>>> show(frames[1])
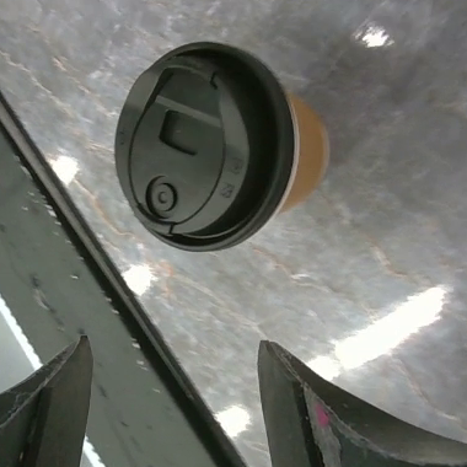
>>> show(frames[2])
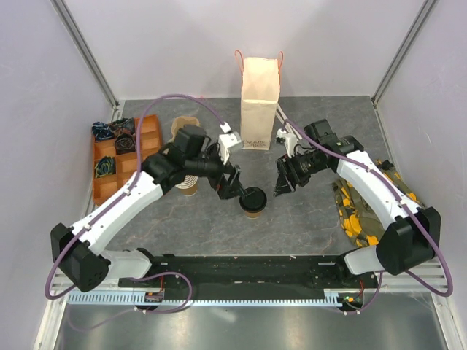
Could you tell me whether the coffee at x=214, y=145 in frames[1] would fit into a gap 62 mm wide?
No

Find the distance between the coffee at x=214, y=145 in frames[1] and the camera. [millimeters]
Roughly 192 mm

